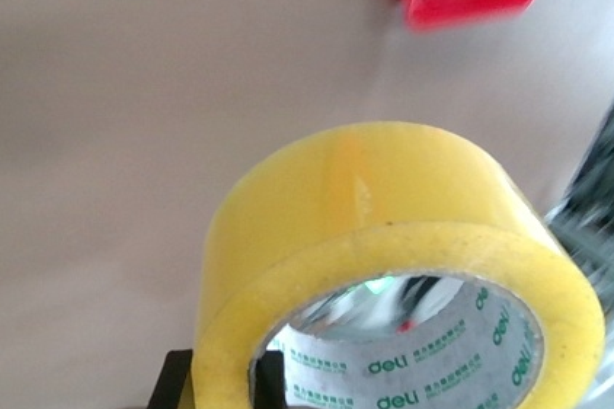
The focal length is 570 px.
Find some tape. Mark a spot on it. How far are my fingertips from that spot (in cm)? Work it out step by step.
Where the fingertips would meet: pixel (225, 382), depth ≈ 16.4 cm
Tape: pixel (380, 213), depth ≈ 12.6 cm
Ahead = object depth − fingertip depth = 12.6 − 16.4 = -3.8 cm
Right of the fingertips ≈ 3.7 cm
Down from the fingertips ≈ -5.2 cm
Total distance = √(ahead² + right² + down²) = √((-3.8)² + 3.7² + (-5.2)²) = 7.4 cm
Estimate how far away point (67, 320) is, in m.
0.648
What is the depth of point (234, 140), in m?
0.648
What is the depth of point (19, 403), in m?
0.675
